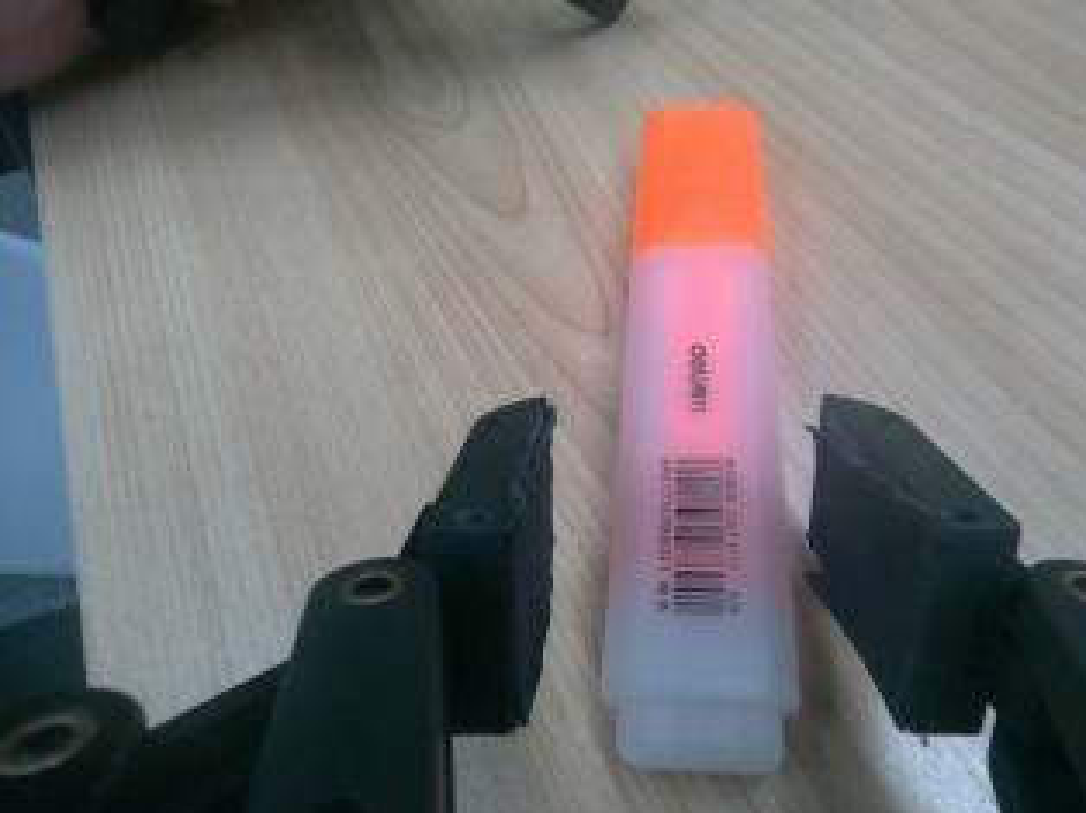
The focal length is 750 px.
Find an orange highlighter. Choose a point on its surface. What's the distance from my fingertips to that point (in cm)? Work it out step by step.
Where the fingertips would meet: at (680, 458), depth ≈ 11.2 cm
Orange highlighter: at (700, 683), depth ≈ 9.4 cm
Forward = object depth - fingertip depth = 9.4 - 11.2 = -1.8 cm
Right of the fingertips ≈ 0.1 cm
Down from the fingertips ≈ 2.7 cm
Total distance = √(forward² + right² + down²) = √((-1.8)² + 0.1² + 2.7²) = 3.2 cm
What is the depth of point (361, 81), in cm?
19.9
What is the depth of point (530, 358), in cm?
14.2
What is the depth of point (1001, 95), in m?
0.170
